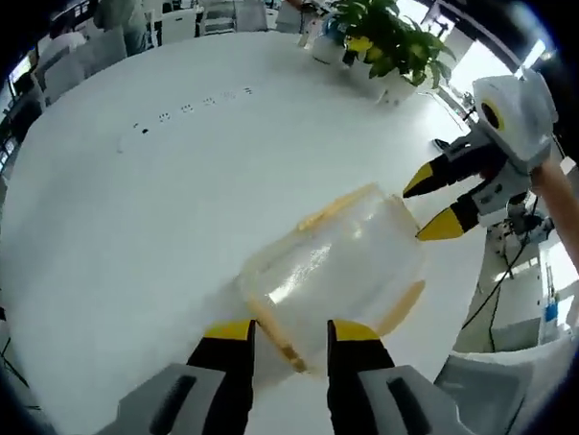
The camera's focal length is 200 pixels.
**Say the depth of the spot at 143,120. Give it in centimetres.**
25.4

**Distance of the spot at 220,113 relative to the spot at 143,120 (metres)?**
0.145

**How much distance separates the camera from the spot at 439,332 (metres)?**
0.208

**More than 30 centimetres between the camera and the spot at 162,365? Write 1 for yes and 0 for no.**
0

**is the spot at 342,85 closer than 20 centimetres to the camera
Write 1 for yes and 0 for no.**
0

